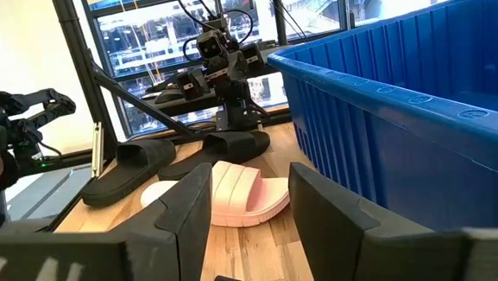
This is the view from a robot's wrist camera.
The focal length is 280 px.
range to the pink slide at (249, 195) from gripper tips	12.0 inches.
